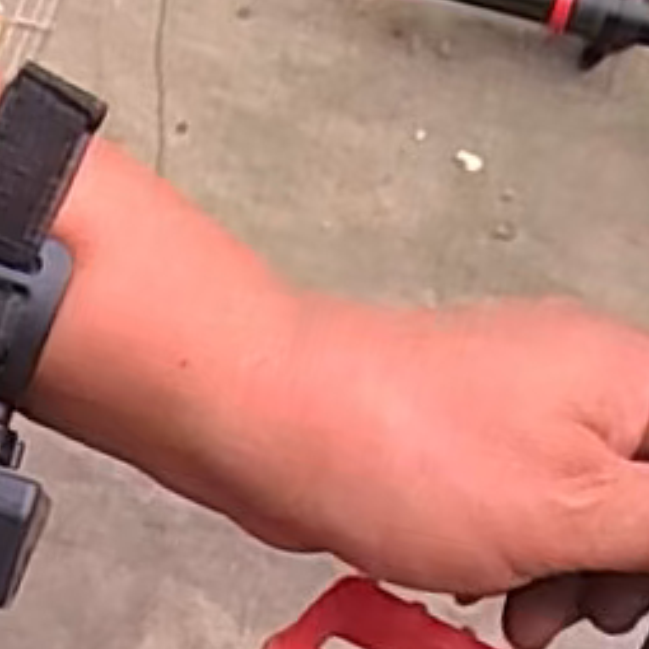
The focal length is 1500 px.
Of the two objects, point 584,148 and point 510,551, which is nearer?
point 510,551

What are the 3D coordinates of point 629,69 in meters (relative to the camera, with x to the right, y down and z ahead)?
(0.173, -0.143, 0.885)

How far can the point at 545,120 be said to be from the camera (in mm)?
869

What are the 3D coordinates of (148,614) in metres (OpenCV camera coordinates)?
(-0.087, 0.144, 0.736)

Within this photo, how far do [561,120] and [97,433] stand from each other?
0.583 meters

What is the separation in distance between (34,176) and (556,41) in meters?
0.619

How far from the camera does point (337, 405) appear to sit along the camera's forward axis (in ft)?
1.037

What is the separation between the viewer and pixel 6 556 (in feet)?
1.060

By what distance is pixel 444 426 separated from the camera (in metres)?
0.318

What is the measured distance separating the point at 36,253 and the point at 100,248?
0.52 inches

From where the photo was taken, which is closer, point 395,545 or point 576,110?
point 395,545

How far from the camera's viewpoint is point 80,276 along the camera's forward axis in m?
0.308

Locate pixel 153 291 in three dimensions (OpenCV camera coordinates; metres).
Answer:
(-0.035, -0.007, 0.310)

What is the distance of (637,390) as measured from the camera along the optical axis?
13.18 inches

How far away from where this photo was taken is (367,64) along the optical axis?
0.877m

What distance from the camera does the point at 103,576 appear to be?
2.445 feet

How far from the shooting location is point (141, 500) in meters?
0.761

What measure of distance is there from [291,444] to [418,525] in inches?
1.26

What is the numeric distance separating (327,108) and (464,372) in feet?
1.828

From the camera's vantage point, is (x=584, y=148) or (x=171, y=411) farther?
(x=584, y=148)

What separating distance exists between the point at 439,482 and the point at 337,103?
0.571 metres
